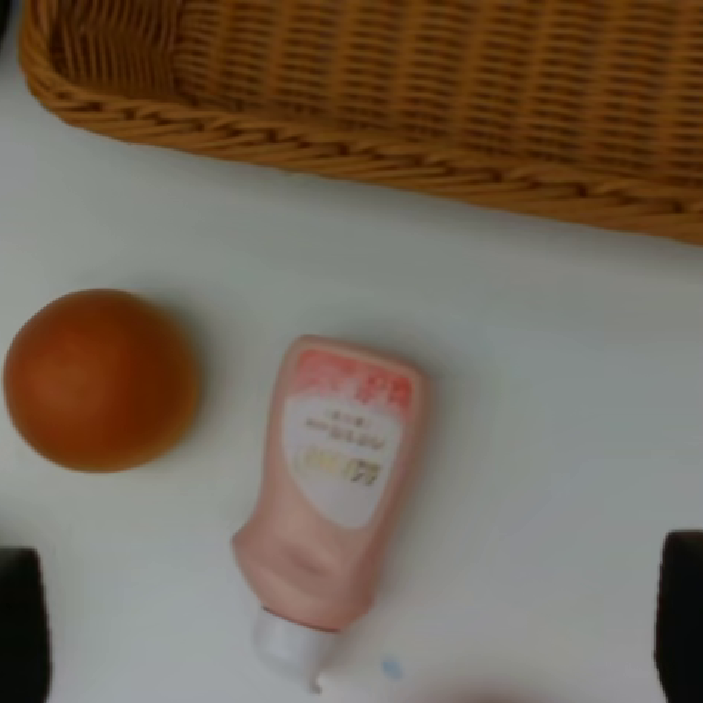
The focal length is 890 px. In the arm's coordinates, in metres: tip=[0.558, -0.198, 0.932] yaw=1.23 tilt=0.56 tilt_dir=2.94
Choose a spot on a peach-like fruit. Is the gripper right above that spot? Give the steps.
Peach-like fruit: pixel (102, 378)
Going straight down, the gripper lands at: (379, 538)
Error right in the image ≈ -0.095 m
Error up in the image ≈ 0.055 m
Image right, in the arm's axes = (cos(yaw), sin(yaw)) = (cos(1.23), sin(1.23)) = (0.334, 0.942)
Image up, in the arm's axes = (-sin(yaw), cos(yaw)) = (-0.942, 0.334)
Move = error right × image right + error up × image up = -0.095 × (0.334, 0.942) + 0.055 × (-0.942, 0.334) = (-0.084, -0.071) m
Target = tip + move = (0.558, -0.198) + (-0.084, -0.071) = (0.474, -0.269) m
Distance to move = √((-0.084)² + (-0.071)²) = 0.110 m
Lined up (within 0.02 m)? 0.110 ≥ 0.02, so no
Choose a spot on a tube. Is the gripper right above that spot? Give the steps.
Tube: pixel (337, 471)
Going straight down, the gripper lands at: (379, 538)
Error right in the image ≈ -0.014 m
Error up in the image ≈ 0.022 m
Image right, in the arm's axes = (cos(yaw), sin(yaw)) = (cos(1.23), sin(1.23)) = (0.334, 0.942)
Image up, in the arm's axes = (-sin(yaw), cos(yaw)) = (-0.942, 0.334)
Move = error right × image right + error up × image up = -0.014 × (0.334, 0.942) + 0.022 × (-0.942, 0.334) = (-0.025, -0.006) m
Target = tip + move = (0.558, -0.198) + (-0.025, -0.006) = (0.533, -0.204) m
Distance to move = √((-0.025)² + (-0.006)²) = 0.026 m
Lined up (within 0.02 m)? 0.026 ≥ 0.02, so no
